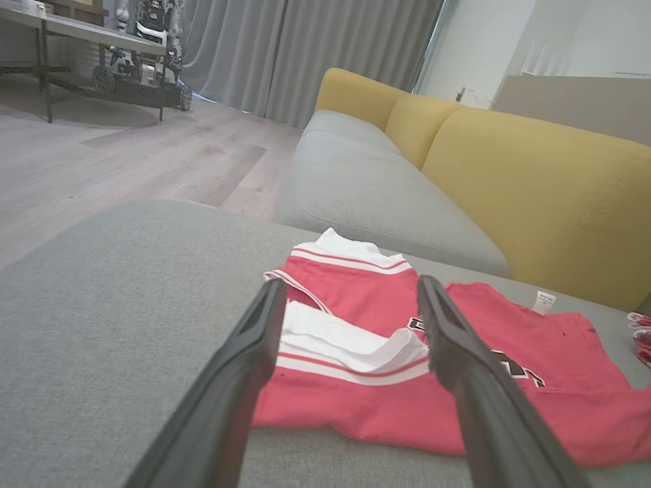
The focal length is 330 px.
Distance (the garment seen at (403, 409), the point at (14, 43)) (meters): 2.8
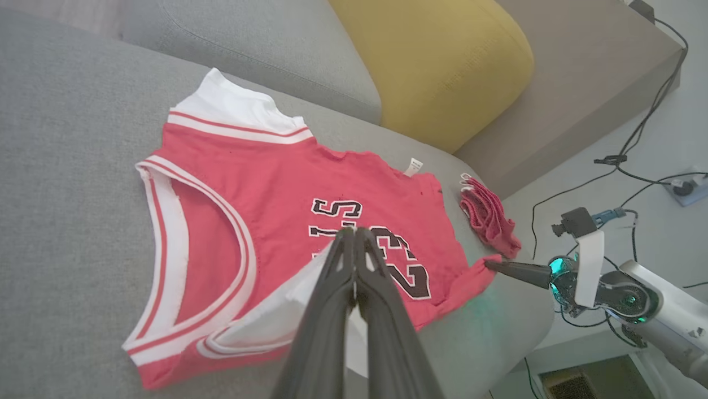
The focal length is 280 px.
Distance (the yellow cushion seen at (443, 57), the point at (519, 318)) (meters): 0.6
